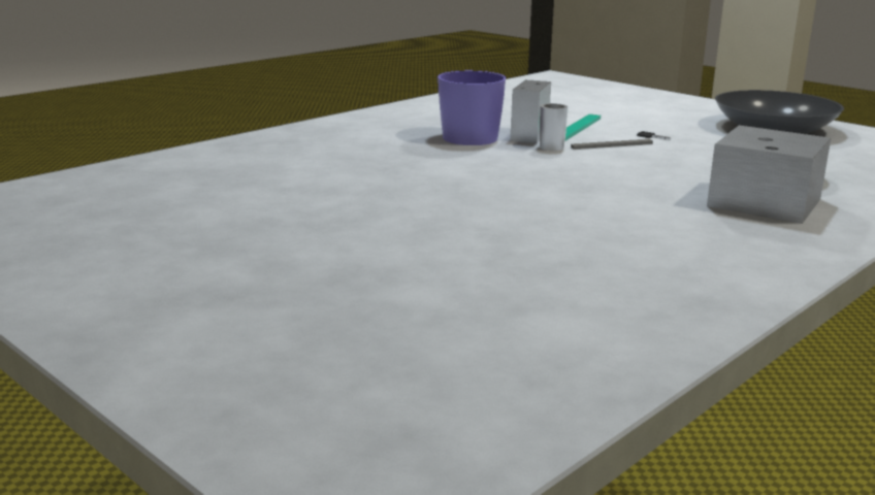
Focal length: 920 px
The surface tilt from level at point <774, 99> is 53 degrees.
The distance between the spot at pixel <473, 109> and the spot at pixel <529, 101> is 3 inches.
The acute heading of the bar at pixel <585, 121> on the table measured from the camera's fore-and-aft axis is 28 degrees.
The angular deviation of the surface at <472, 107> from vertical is 5 degrees.
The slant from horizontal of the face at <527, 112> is 90 degrees.
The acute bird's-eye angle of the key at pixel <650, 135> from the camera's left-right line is 36 degrees.
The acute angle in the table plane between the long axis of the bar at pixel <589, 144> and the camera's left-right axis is 16 degrees.
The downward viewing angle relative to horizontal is 22 degrees.
